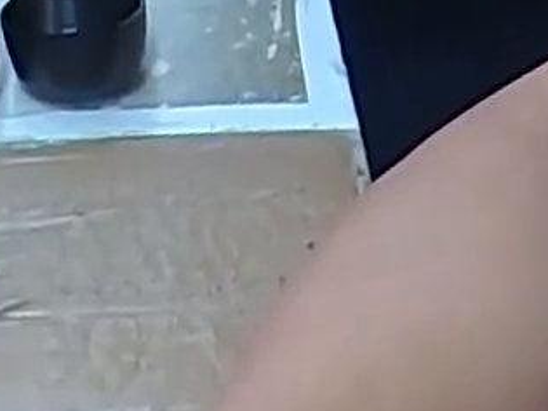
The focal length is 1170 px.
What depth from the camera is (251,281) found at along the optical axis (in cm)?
42.8

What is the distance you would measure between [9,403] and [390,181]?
0.475ft

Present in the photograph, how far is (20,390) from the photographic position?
385 mm

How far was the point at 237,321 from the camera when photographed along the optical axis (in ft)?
1.35

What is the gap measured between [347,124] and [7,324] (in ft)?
0.56

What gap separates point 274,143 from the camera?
0.48m

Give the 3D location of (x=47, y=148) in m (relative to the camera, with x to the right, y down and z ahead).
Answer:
(-0.093, -0.023, 0.474)

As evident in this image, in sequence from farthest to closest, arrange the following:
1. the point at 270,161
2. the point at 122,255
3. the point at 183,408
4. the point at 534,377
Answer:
the point at 270,161
the point at 122,255
the point at 183,408
the point at 534,377

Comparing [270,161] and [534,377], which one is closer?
[534,377]

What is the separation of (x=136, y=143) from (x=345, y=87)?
3.78 inches

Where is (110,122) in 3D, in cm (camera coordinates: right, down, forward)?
(-6.9, -3.5, 48.7)

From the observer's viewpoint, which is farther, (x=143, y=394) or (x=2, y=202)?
(x=2, y=202)

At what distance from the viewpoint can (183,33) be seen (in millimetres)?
540

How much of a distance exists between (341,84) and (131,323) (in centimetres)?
16.1

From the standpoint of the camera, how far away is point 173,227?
0.44m

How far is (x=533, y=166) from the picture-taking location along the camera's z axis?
1.211 ft

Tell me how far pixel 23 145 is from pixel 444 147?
0.591 ft

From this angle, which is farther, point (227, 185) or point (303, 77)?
point (303, 77)

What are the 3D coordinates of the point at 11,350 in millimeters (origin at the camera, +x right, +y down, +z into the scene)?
(-91, 51, 397)

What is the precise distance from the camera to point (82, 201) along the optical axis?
45.1 centimetres

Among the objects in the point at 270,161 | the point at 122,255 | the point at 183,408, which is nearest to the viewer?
the point at 183,408

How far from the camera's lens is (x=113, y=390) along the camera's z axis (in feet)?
1.28

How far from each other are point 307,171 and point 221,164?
35mm
